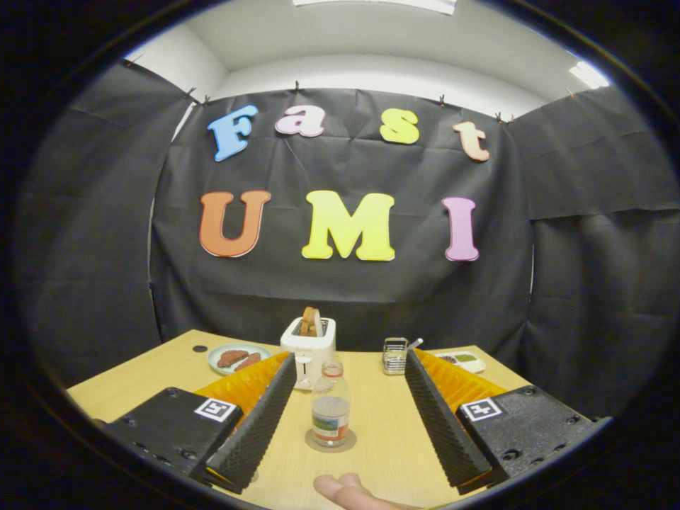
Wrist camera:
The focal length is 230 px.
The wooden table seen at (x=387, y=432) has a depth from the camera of 11.7 inches.
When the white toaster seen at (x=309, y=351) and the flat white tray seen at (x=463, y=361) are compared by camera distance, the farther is the flat white tray.
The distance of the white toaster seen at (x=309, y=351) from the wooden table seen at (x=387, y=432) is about 10.1 inches.
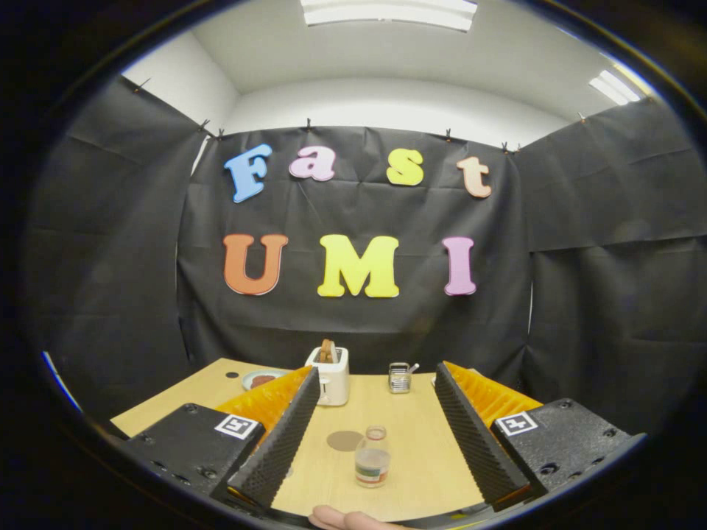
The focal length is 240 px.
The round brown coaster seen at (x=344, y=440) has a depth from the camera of 16.0 inches.
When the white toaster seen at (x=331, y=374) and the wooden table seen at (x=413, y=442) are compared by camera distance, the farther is the white toaster.
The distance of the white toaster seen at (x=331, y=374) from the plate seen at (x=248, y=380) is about 13.5 inches.
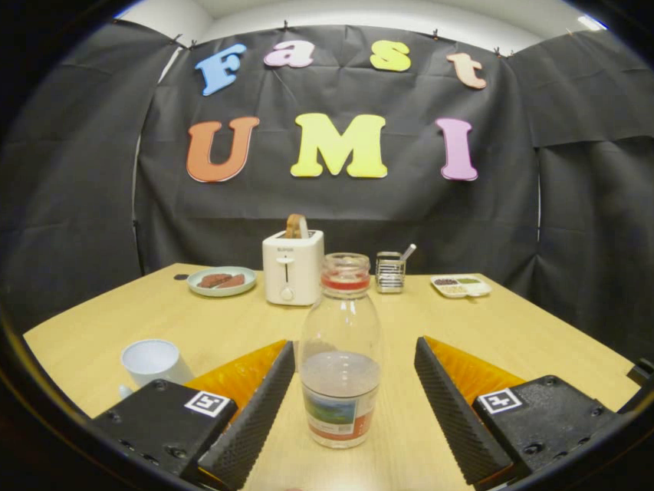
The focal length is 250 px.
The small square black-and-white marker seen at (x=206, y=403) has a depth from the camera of 2.6 inches.
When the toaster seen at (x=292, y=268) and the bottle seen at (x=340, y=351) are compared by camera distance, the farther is the toaster.
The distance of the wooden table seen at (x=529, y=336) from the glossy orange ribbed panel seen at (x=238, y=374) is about 19.1 inches.
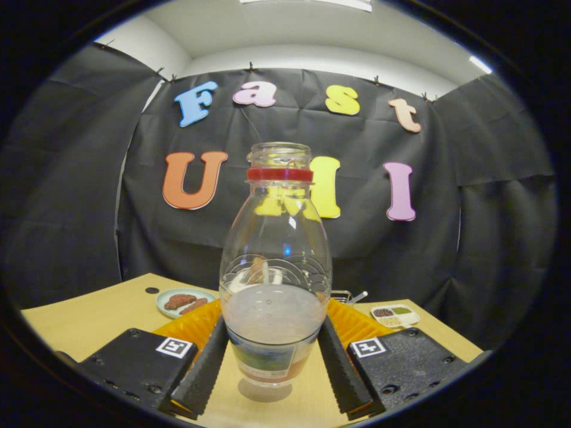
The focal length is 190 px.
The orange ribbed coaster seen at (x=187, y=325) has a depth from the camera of 3.3 inches.
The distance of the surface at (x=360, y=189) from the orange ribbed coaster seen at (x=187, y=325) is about 30.3 inches.
